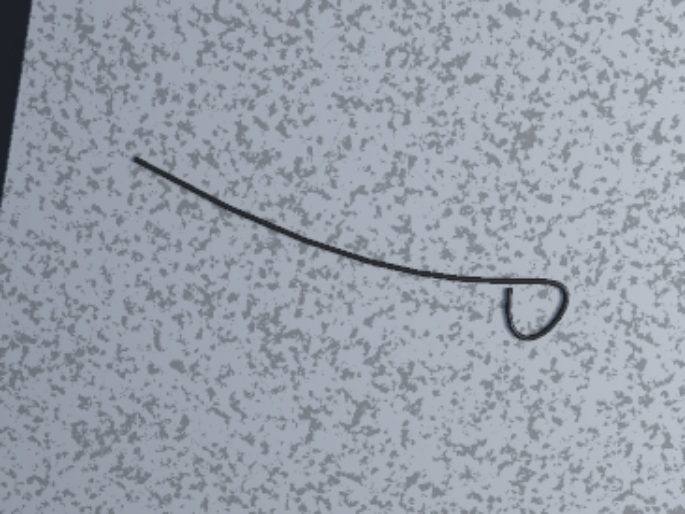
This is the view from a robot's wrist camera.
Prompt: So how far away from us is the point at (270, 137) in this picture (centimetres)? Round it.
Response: 40

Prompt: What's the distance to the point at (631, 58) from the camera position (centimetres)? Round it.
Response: 39

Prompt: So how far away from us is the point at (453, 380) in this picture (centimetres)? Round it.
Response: 41

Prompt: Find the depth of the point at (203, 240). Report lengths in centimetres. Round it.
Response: 41

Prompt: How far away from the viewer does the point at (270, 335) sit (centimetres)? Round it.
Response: 41

